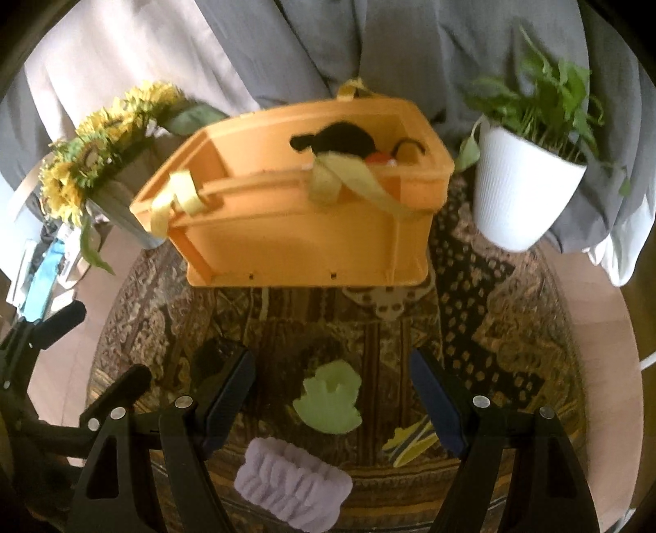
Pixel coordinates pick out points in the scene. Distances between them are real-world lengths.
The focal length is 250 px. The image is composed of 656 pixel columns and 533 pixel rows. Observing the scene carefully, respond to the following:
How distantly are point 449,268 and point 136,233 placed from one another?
1.553 ft

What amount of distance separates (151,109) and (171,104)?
44 millimetres

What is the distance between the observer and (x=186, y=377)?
9.22 inches

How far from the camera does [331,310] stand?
0.26m

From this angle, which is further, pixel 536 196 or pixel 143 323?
pixel 143 323

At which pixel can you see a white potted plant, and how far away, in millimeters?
[524,180], 187 millimeters

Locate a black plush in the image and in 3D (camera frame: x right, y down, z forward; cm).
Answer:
(340, 139), at (0.9, -14.6, 23.1)

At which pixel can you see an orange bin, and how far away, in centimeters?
(295, 238), 23.0 centimeters

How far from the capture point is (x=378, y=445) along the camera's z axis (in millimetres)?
182

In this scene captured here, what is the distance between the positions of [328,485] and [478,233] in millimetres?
332

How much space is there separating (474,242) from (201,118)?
42.8 centimetres

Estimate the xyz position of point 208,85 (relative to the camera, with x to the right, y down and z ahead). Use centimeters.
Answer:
(-19.8, -31.5, 27.6)

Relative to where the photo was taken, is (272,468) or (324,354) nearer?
(272,468)

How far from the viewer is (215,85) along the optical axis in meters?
0.29

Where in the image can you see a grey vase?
(130, 206)

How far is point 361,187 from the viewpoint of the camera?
14.9 cm

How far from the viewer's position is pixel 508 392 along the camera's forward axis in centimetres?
18.4

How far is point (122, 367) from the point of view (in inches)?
9.63

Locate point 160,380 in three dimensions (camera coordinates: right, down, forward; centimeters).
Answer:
(-20.3, 11.8, 23.3)

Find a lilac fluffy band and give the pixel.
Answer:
(293, 480)

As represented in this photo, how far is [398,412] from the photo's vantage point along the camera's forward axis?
0.20 metres

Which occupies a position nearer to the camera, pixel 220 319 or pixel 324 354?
pixel 324 354
